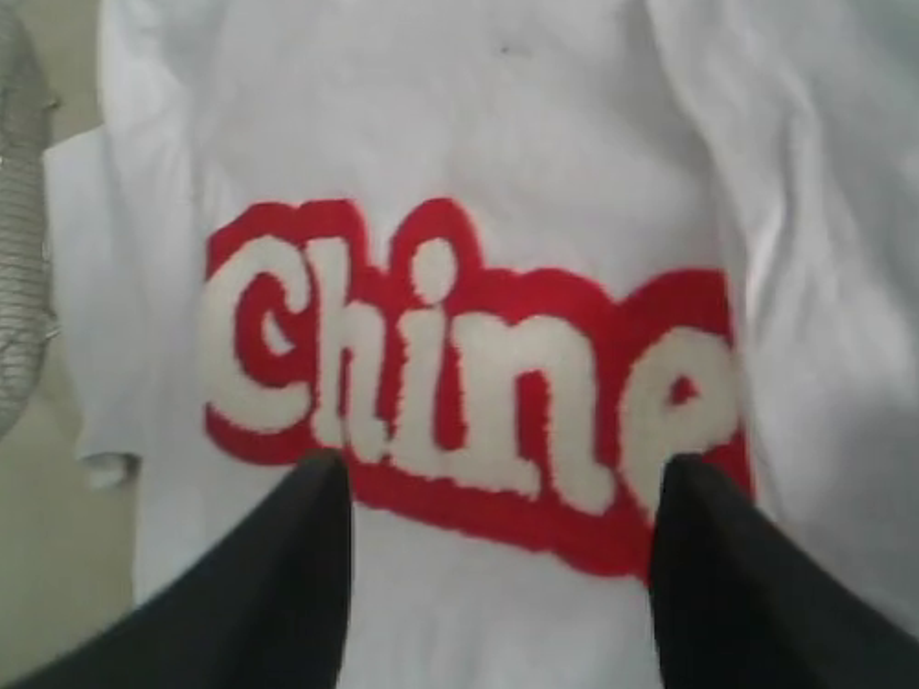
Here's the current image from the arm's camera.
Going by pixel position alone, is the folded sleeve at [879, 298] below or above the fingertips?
Above.
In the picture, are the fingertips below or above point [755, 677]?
Above.
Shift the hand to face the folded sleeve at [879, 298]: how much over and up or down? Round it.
Right by 0.06 meters; up by 0.02 meters.
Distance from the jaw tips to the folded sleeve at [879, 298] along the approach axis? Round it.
0.03 meters.
